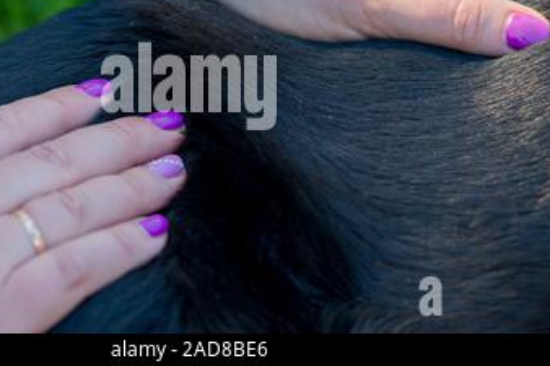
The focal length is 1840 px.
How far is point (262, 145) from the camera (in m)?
0.74
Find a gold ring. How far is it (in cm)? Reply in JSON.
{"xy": [31, 231], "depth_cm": 70.4}
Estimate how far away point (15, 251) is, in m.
0.70
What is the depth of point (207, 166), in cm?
73.4
